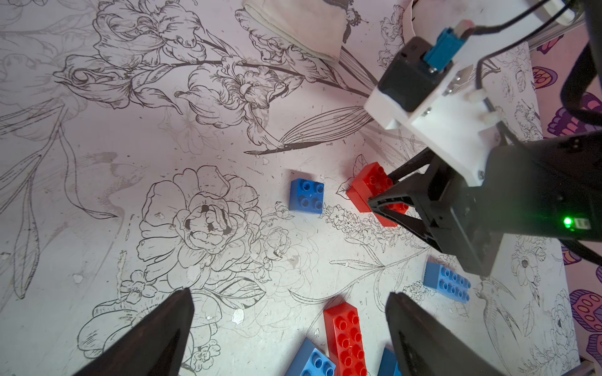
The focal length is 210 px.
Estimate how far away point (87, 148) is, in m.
0.170
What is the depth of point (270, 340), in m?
0.205
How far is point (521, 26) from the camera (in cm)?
26.9
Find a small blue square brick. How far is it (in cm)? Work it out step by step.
Pixel: (306, 200)
Endpoints: (290, 193), (323, 198)
Span in pixels = sqrt((323 - 290)**2 + (198 - 193)**2) = 33 px
Real span ~ 3.6 cm
Depth = focal length * real span / span in pixels = 210 * 3.6 / 33 = 22.9 cm
